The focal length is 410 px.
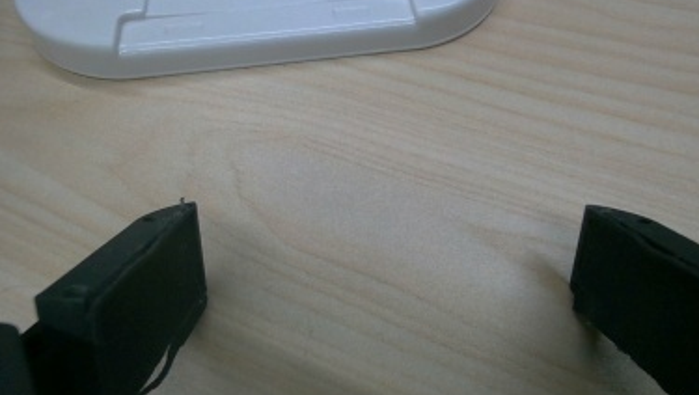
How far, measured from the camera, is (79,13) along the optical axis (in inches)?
4.99

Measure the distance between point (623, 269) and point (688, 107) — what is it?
0.086 m

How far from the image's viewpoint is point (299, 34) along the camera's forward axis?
0.125m

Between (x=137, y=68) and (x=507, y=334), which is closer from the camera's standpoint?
(x=507, y=334)

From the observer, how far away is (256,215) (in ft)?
0.353

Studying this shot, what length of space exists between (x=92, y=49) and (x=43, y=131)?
29 mm

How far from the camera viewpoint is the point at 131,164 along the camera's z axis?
0.378 ft

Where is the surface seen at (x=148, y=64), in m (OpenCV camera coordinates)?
(-0.063, -0.042, 0.126)

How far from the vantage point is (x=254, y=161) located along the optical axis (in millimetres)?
115

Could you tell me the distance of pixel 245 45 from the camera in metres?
0.125

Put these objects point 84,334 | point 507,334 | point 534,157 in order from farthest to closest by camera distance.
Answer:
1. point 534,157
2. point 507,334
3. point 84,334

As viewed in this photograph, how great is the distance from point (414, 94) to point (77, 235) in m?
0.103

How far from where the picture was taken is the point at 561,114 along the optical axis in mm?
122

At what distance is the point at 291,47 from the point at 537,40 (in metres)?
0.083

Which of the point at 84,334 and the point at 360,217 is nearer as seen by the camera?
the point at 84,334

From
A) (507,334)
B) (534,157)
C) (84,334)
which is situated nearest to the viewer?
(84,334)

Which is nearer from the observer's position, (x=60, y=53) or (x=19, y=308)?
(x=19, y=308)

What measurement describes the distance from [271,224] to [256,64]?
0.057 meters

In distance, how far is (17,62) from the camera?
0.134 metres

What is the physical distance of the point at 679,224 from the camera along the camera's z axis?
0.106 m

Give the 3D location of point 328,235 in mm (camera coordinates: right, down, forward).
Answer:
(-5, 10, 105)

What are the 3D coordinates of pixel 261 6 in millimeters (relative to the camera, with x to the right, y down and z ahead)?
(-29, -63, 132)

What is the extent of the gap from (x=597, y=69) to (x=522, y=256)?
0.073 meters
